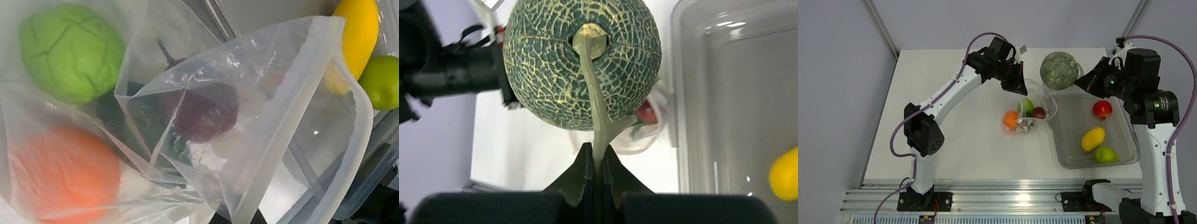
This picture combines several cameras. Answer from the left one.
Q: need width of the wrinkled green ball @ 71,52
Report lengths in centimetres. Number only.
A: 7.2
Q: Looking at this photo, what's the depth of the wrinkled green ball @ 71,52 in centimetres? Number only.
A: 25.9
